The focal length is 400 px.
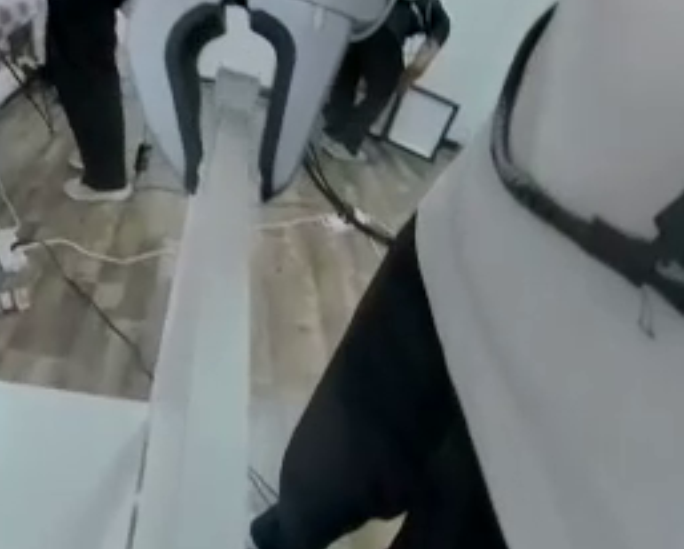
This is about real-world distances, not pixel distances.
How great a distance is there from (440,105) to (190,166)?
3.177 metres

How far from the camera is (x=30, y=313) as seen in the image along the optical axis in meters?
0.985

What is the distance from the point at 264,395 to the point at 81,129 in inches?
47.86

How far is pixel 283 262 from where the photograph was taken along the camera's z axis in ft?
5.355

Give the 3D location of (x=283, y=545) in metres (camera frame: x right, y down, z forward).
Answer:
(-0.080, 0.509, 0.660)

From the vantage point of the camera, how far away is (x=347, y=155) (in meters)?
2.825

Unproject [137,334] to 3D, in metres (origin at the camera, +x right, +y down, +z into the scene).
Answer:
(-0.598, 0.158, 1.091)

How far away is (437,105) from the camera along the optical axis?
307.2cm

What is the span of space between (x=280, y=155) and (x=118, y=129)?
1.552m

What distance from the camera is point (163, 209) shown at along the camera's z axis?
64.58 inches

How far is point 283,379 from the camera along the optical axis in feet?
3.865

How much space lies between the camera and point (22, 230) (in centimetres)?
124.1

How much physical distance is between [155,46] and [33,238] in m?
1.457

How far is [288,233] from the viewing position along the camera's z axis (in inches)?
71.53

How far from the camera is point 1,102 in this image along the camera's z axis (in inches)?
76.13

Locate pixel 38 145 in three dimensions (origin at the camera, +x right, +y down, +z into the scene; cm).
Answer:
(-147.6, -79.0, 175.4)
